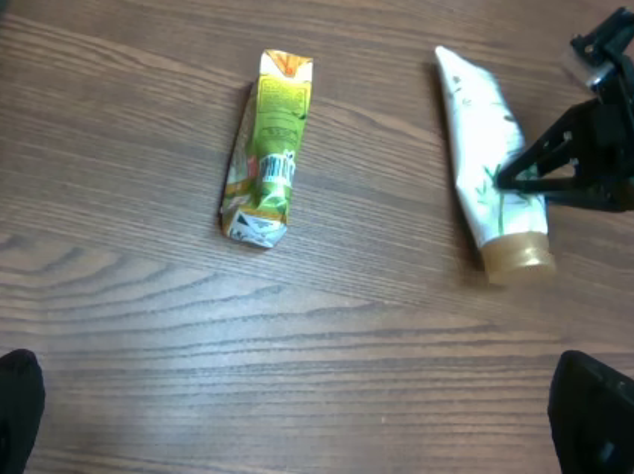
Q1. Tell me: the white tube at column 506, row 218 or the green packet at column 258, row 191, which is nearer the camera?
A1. The green packet is in front.

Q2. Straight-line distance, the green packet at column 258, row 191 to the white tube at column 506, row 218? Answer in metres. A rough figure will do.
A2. Best guess: 0.20 metres.

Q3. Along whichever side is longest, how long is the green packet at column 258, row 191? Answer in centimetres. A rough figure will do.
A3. About 14 centimetres, I think.

